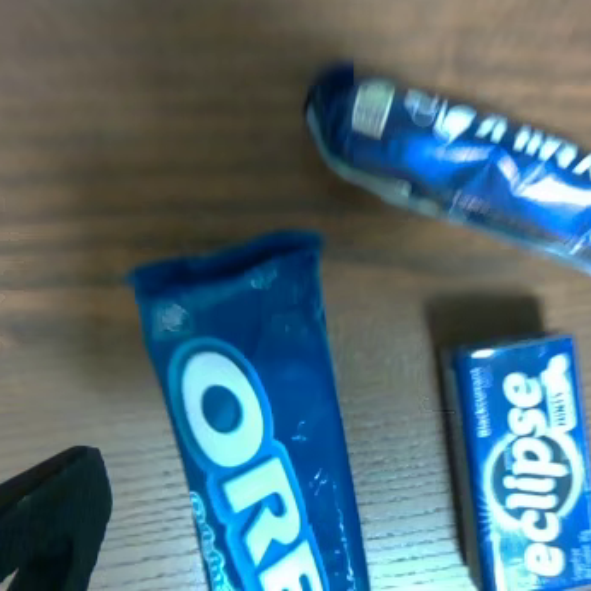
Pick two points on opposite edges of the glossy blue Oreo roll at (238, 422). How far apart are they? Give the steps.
Actual size: about 4.3 cm
Edges: (175, 432), (337, 408)
Size in the image = sqrt((337 - 175)^2 + (432 - 408)^2) = 164 px
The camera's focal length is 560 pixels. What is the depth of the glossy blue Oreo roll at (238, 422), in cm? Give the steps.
Distance = focal length * actual size / size in the image = 560 * 4.3 / 164 = 14.7 cm
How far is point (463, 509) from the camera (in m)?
0.179
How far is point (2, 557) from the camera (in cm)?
6.9
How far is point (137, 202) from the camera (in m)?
0.174
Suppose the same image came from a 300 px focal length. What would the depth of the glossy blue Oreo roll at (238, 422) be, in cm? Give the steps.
Distance = focal length * actual size / size in the image = 300 * 4.3 / 164 = 7.9 cm
